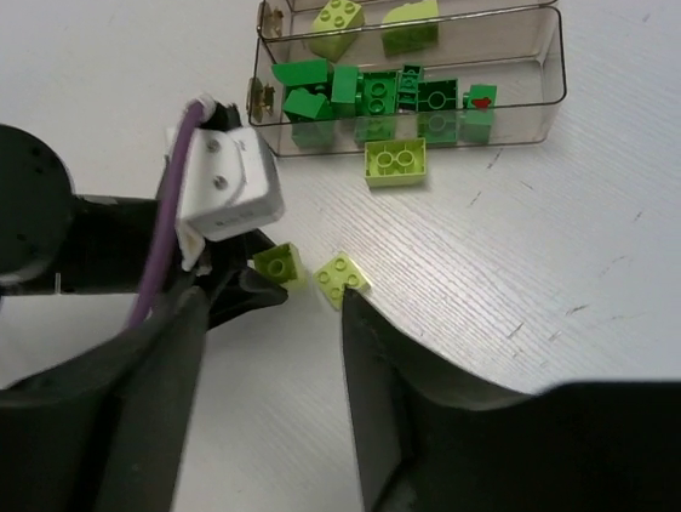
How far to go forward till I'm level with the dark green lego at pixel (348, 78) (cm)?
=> 26.1 cm.
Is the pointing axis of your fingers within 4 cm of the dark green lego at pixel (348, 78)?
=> Nope.
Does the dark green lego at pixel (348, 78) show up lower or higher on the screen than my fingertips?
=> Higher.
